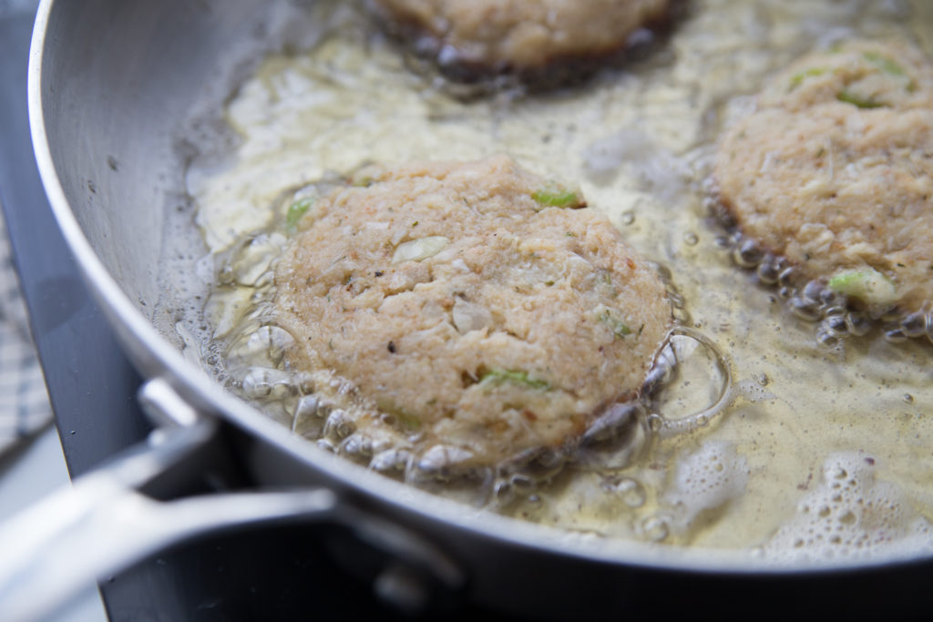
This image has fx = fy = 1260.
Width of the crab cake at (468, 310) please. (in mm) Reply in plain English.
To grasp the crab cake at (468, 310), the gripper must open about 78 mm.

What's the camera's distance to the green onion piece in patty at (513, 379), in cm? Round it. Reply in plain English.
The estimated depth of the green onion piece in patty at (513, 379) from the camera is 24 cm.

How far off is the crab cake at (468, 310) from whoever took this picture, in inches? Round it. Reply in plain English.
The crab cake at (468, 310) lies at roughly 10 in from the camera.

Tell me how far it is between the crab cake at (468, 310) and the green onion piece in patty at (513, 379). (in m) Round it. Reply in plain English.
Measured point to point, the crab cake at (468, 310) and the green onion piece in patty at (513, 379) are 0.02 m apart.

